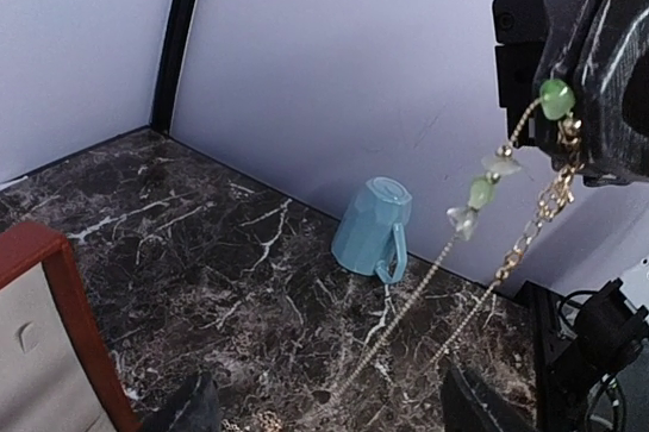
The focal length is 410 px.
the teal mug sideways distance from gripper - right: 54 millimeters
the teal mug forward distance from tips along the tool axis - 358 millimeters
